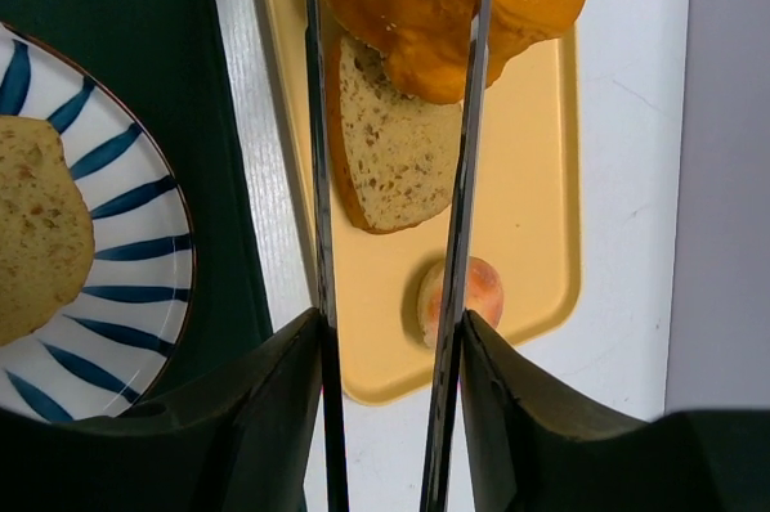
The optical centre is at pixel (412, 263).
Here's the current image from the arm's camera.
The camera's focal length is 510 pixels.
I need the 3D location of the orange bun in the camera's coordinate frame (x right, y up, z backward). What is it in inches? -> (0.5, 4.4, -8.7)
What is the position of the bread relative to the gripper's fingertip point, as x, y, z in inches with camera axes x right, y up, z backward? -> (-5.6, 0.9, -1.8)
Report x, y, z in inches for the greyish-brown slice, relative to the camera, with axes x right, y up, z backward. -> (-0.6, 2.4, -11.1)
